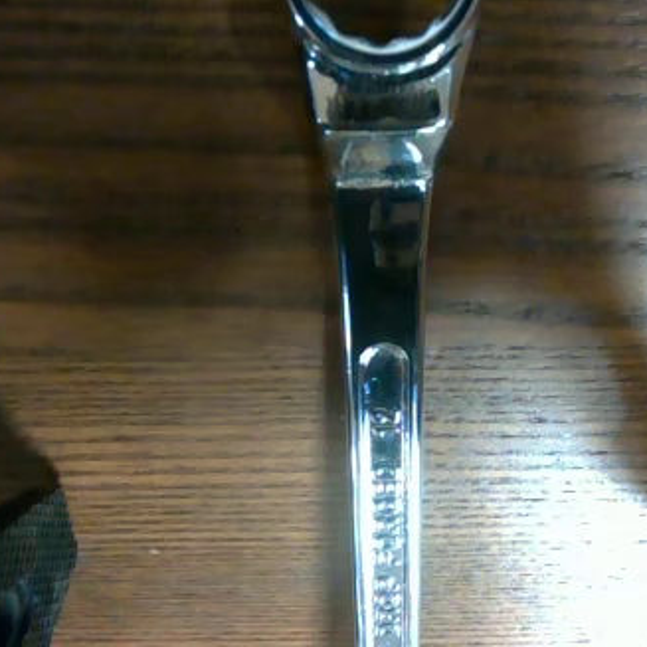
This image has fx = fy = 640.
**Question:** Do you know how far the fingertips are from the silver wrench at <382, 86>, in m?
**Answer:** Around 0.063 metres to the silver wrench at <382, 86>.

